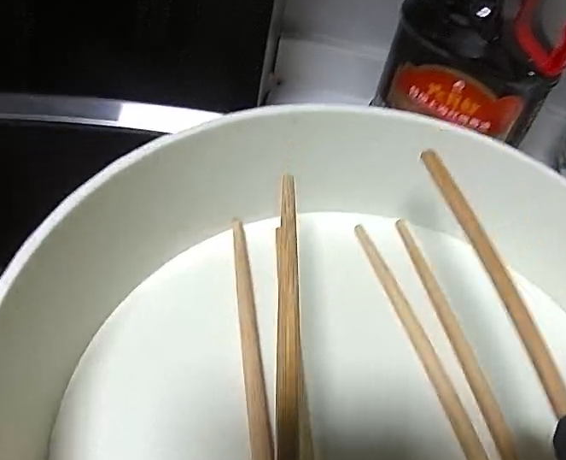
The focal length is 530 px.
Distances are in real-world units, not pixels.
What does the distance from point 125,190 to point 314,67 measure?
9.26 inches

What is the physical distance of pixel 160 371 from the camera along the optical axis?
187 mm

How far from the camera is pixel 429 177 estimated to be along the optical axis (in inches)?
9.66

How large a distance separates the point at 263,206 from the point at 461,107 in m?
0.12

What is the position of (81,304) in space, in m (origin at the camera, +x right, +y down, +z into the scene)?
(-0.073, 0.025, 0.179)

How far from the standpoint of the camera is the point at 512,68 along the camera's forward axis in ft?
0.85

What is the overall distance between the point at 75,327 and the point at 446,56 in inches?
8.78

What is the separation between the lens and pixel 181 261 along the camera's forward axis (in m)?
0.22

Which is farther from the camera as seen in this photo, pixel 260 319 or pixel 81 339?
pixel 260 319

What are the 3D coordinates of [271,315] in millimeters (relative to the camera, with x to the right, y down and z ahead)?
(-5, 35, 211)

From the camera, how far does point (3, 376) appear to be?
0.439ft

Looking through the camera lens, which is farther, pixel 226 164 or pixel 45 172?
pixel 45 172

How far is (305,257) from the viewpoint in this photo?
0.23 metres

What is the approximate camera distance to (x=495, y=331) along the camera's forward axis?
227 millimetres

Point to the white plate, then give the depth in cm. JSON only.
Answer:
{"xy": [6, 394], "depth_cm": 13.4}

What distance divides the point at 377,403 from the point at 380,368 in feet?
0.05

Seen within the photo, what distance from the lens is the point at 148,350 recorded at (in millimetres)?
192

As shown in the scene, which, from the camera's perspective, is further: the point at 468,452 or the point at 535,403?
the point at 535,403
